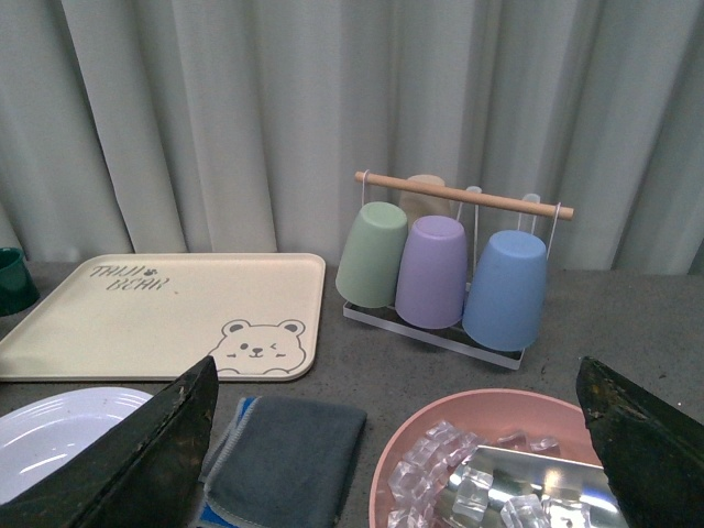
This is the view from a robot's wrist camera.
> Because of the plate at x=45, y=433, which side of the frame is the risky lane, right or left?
Left
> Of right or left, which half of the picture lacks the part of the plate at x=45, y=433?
Right
